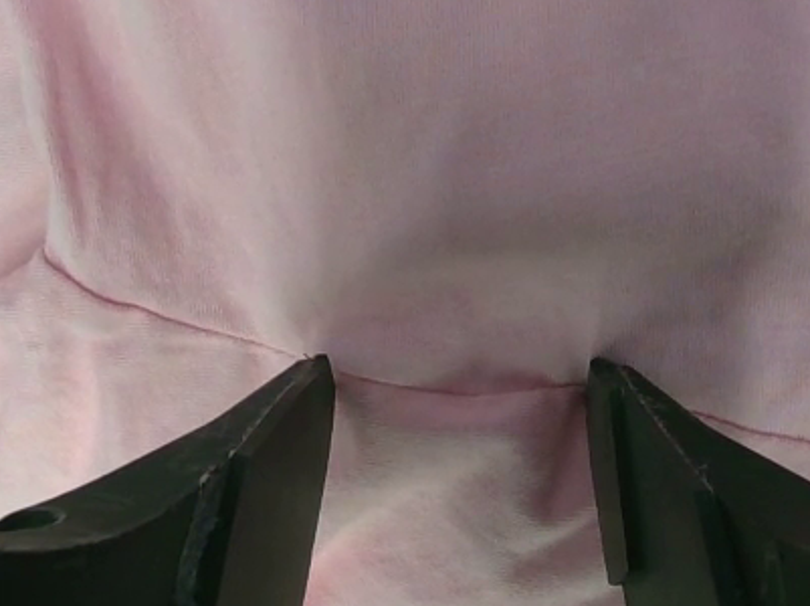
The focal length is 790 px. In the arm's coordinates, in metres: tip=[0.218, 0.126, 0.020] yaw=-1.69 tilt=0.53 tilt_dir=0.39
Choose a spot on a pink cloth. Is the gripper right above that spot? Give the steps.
Pink cloth: at (726, 97)
Going straight down, the gripper lands at: (469, 368)
Error right in the picture: about 0.041 m
Error up in the picture: about 0.054 m
Picture right, in the arm's axes = (cos(yaw), sin(yaw)) = (cos(-1.69), sin(-1.69)) = (-0.119, -0.993)
Picture up, in the arm's axes = (-sin(yaw), cos(yaw)) = (0.993, -0.119)
Move = error right * picture right + error up * picture up = 0.041 * (-0.119, -0.993) + 0.054 * (0.993, -0.119) = (0.049, -0.047) m
Target = tip + move = (0.218, 0.126) + (0.049, -0.047) = (0.267, 0.079) m
Length of the move = sqrt(0.049^2 + (-0.047)^2) = 0.068 m
Lined up (within 0.02 m)? 0.068 >= 0.02, so no
